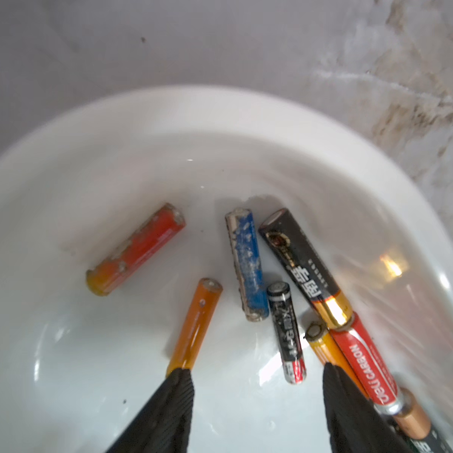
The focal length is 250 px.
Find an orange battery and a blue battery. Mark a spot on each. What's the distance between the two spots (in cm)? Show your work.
Orange battery: pixel (161, 227), depth ≈ 9.8 cm
Blue battery: pixel (239, 219), depth ≈ 9.8 cm
Offset across the image ≈ 3.0 cm
Depth offset = 9.8 - 9.8 = 0.0 cm
Total distance = √(offset across the image² + depth offset²) = √(3.0² + 0.0²) = 3.0 cm
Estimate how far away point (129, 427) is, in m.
0.066
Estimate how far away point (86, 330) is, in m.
0.111
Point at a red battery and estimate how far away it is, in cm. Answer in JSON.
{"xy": [352, 338], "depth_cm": 10.7}
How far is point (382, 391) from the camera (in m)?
0.114
